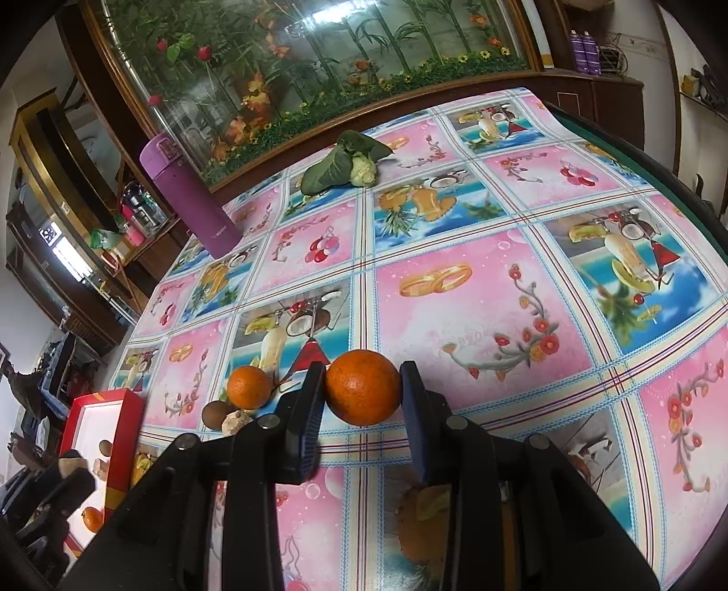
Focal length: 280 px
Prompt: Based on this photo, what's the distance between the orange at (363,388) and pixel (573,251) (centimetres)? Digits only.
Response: 17.8

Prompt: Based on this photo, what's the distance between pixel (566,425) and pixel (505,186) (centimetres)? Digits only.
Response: 22.9

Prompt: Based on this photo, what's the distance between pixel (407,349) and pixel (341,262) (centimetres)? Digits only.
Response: 11.8

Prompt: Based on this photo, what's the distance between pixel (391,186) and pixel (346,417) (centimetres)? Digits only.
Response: 29.4

